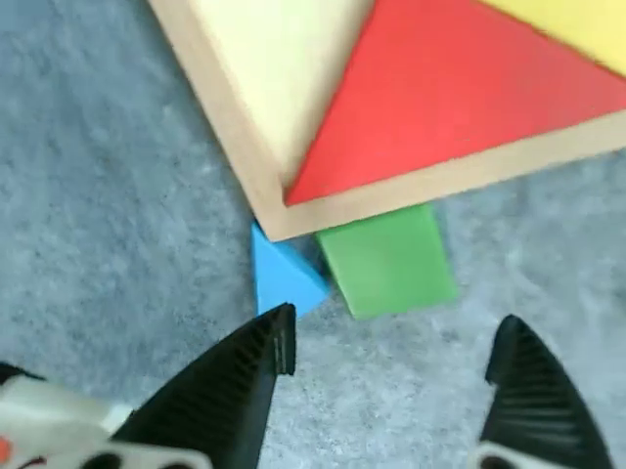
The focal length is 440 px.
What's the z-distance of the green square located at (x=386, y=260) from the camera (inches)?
It's 5.4 in away.
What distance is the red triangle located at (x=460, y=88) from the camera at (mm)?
Approximately 111 mm.
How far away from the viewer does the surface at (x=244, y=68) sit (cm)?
About 12.1 cm from the camera.
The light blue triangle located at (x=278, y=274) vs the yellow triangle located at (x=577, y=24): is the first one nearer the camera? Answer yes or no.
no
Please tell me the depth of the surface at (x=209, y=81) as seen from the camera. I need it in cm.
Somewhere near 11.8 cm.
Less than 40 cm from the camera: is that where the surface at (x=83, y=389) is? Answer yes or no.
yes
